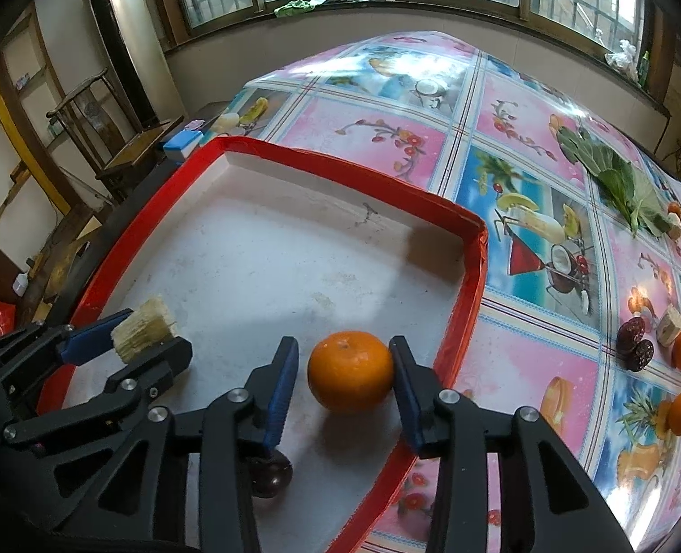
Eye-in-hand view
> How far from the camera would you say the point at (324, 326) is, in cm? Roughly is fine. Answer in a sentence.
The distance from the camera to the point at (324, 326) is 13 cm.
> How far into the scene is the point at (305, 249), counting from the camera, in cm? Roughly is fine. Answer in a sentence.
Along the camera's viewing axis, the point at (305, 249) is 15 cm out.
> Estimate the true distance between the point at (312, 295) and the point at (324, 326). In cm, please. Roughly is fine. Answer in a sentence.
In the real scene, the point at (312, 295) and the point at (324, 326) are separated by 2 cm, point to point.
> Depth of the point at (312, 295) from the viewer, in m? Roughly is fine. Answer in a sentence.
In camera coordinates, the point at (312, 295) has a depth of 0.14 m.
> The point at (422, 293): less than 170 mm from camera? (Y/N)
Y.
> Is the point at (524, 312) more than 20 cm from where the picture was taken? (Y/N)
N.
